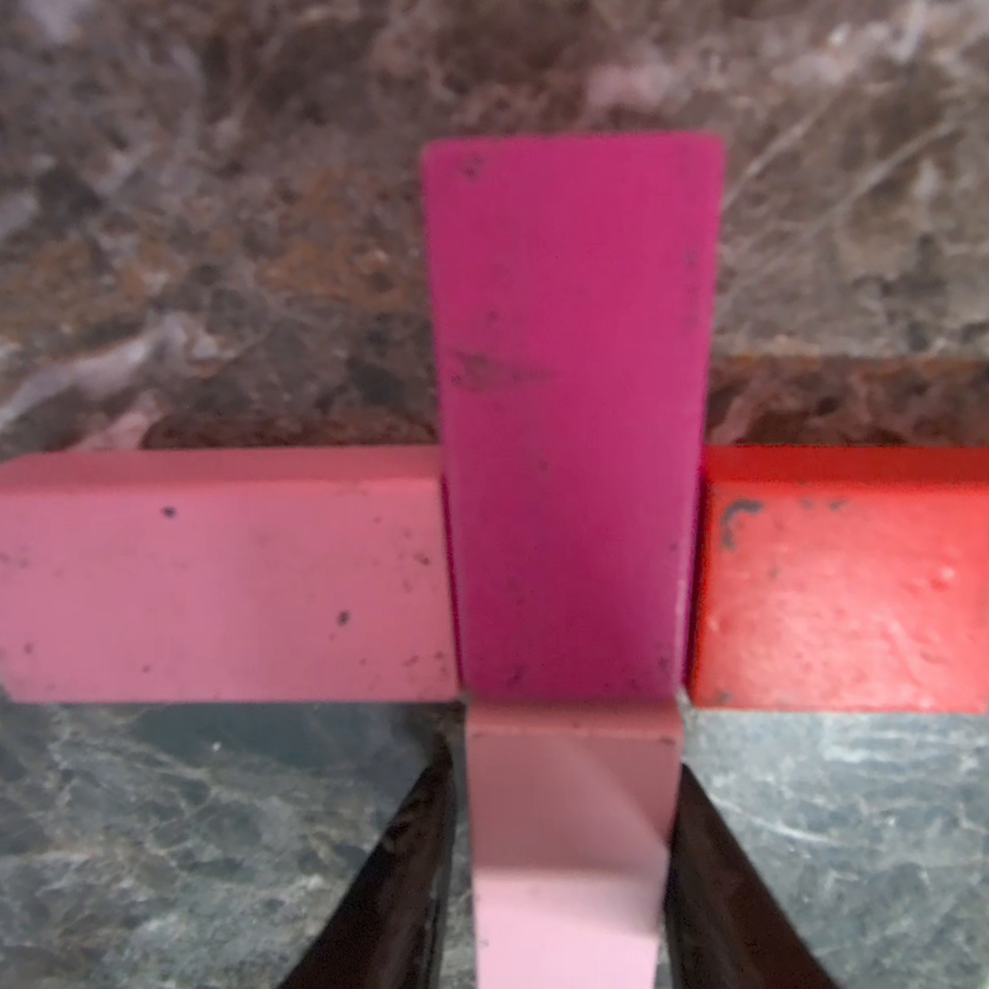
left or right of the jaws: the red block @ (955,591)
right
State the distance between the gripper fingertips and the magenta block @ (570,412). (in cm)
7 cm
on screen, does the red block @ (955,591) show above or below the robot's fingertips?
above
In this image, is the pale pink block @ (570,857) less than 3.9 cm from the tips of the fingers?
yes
